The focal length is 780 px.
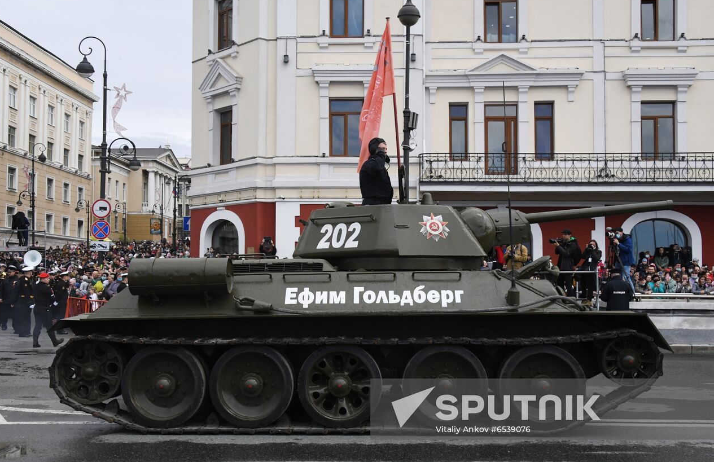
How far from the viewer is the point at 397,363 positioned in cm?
894

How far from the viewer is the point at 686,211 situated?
24.1 metres

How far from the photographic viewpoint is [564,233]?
15.7 meters

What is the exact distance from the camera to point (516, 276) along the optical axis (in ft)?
30.5

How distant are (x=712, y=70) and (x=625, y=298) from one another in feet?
40.3

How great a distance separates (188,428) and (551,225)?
17.9 meters

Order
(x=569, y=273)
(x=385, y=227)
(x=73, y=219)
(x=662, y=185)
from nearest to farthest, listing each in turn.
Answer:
(x=385, y=227) → (x=569, y=273) → (x=662, y=185) → (x=73, y=219)

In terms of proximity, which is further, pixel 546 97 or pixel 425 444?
pixel 546 97

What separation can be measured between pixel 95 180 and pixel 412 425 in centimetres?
6822

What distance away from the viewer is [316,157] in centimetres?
2354

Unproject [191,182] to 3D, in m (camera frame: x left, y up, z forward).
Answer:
(5.67, 1.66, 26.49)

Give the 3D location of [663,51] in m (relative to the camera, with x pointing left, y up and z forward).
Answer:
(-9.43, 5.52, 24.20)

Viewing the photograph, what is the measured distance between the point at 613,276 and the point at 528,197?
8425 mm

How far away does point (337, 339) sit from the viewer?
28.0 ft

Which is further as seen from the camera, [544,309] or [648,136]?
[648,136]

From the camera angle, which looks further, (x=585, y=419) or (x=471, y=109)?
(x=471, y=109)

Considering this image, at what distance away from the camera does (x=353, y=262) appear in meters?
9.65

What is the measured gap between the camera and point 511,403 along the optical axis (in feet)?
28.5

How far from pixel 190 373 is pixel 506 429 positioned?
11.7 feet

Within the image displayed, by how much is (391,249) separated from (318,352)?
63.9 inches

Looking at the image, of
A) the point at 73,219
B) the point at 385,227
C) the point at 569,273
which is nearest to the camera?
the point at 385,227

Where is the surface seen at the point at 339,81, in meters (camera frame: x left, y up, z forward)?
(0.53, 4.55, 23.70)

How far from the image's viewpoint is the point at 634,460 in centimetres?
732
